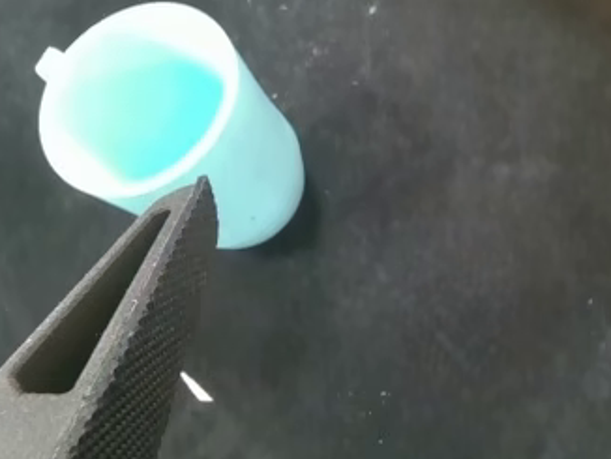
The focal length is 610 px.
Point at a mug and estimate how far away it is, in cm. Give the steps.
Position in the image: (162, 115)
Edges: (88, 28), (244, 249)
Size in pixels = √((244 − 88)² + (249 − 28)²) = 271 px
Real size ≈ 10.9 cm
Depth = focal length × real size ÷ size in pixels = 610 × 10.9 ÷ 271 = 24.5 cm
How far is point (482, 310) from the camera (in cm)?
26.2
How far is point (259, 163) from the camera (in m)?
0.244
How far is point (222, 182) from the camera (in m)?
0.228
